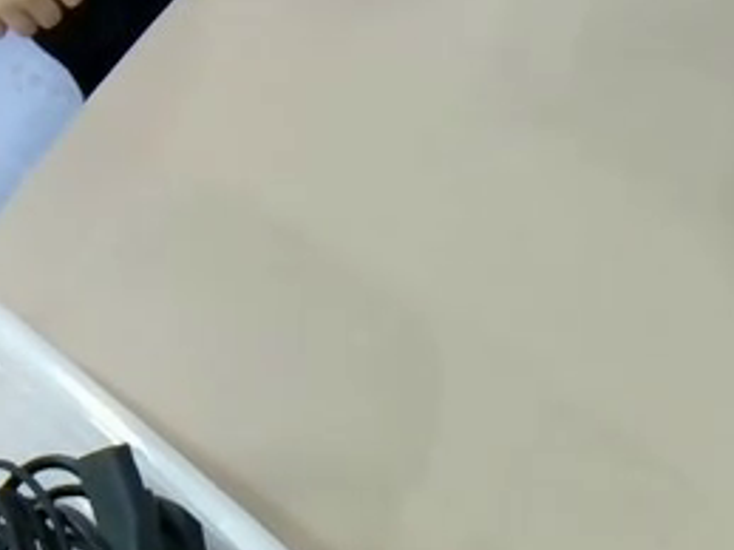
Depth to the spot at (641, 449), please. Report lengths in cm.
I'd estimate 43.0 cm.
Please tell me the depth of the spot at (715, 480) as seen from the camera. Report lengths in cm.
Maybe 41.5 cm.
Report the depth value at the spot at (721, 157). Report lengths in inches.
19.0 in or so.
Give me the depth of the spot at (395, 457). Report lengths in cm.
The camera is 46.0 cm from the spot at (395, 457).
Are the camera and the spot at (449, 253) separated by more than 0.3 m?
Yes.
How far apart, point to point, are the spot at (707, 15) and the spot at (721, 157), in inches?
Around 3.6 in.
